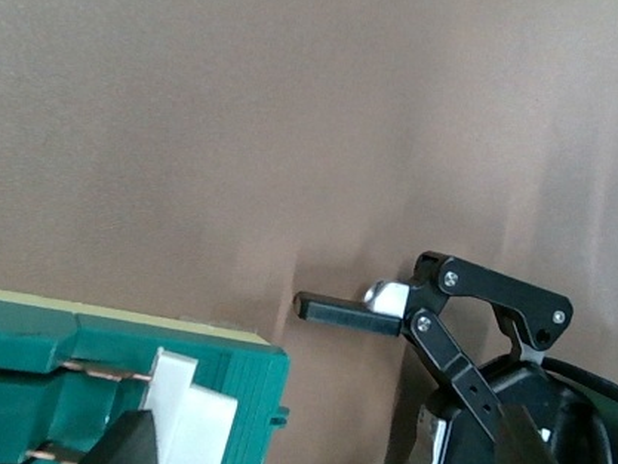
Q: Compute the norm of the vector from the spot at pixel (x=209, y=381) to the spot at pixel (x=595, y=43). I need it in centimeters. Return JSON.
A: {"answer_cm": 26.7}
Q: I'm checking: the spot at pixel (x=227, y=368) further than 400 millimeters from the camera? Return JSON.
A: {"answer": false}
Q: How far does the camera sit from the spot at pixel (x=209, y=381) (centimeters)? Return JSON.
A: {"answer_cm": 17.8}
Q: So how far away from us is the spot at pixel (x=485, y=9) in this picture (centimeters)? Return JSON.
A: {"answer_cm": 25.8}
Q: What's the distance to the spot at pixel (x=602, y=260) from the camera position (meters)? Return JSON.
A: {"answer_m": 0.318}
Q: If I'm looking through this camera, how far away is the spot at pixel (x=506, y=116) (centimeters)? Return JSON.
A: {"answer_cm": 27.0}
